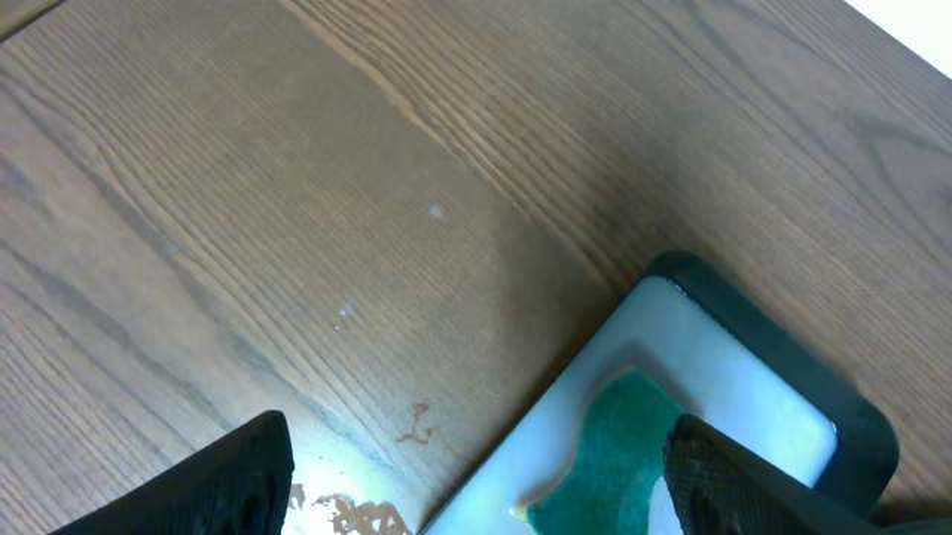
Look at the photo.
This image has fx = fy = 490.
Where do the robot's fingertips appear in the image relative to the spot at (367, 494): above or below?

above

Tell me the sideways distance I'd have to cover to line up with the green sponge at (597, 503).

68 millimeters right

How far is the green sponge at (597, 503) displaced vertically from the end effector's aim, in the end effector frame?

170 millimeters down

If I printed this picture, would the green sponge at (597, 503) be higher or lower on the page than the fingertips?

lower

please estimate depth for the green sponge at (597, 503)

275 millimeters

